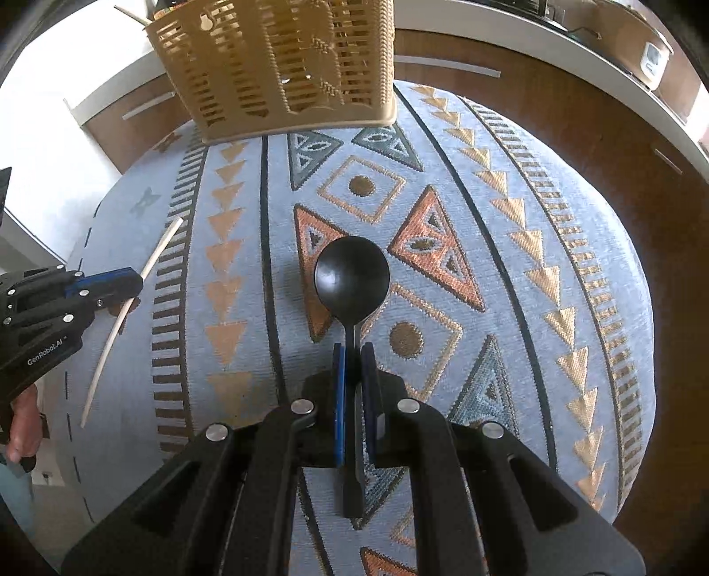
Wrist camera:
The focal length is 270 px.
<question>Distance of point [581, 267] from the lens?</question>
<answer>Its depth is about 5.4 in.</answer>
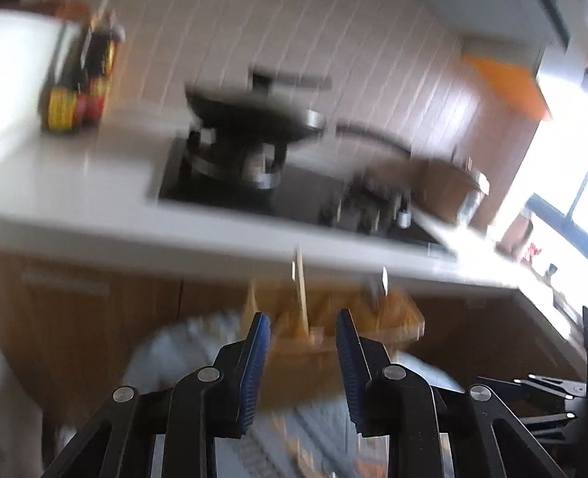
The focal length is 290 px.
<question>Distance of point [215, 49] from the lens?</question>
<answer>Its depth is about 26.3 in.</answer>
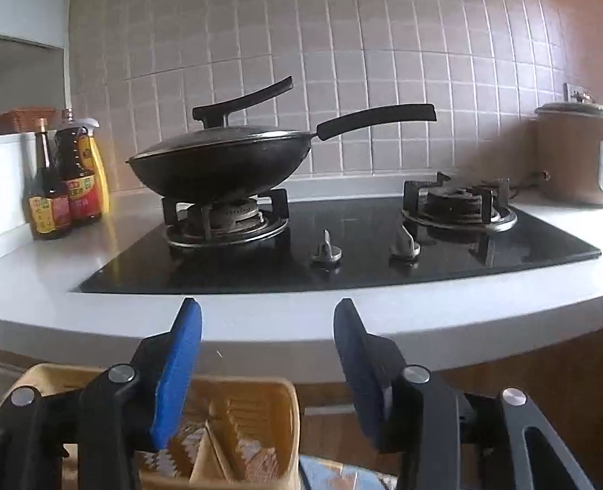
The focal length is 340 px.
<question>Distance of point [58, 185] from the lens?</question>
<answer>Its depth is about 24.2 in.</answer>
